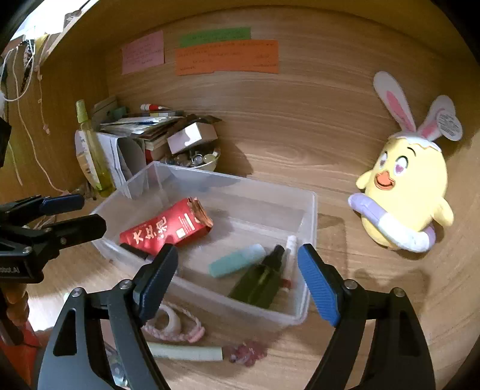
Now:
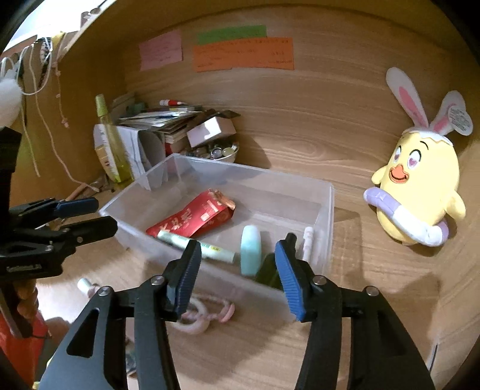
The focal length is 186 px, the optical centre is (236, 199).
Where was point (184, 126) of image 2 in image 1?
[164, 132]
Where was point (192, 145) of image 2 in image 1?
[173, 152]
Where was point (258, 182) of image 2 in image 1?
[239, 190]
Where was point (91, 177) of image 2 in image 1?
[72, 184]
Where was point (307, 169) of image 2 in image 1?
[290, 175]
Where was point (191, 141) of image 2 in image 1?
[172, 148]
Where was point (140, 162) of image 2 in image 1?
[120, 170]
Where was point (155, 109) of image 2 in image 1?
[136, 114]
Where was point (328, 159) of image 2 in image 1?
[311, 164]
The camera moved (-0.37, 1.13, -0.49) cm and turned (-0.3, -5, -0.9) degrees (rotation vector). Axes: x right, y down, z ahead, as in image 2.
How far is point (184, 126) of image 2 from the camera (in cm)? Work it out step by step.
Match in image 1: (164, 132)
Lens distortion: too large to triangulate
Depth by eye ≈ 34.2 cm
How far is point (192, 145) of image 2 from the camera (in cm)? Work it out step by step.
Match in image 1: (173, 152)
Lens distortion: small
Without the rotation = (173, 152) rotated by (0.3, 5, 0.9) degrees = (191, 151)
Shift in y = 151 − 145 = 6 px, too small to triangulate
Depth by eye ≈ 34.4 cm
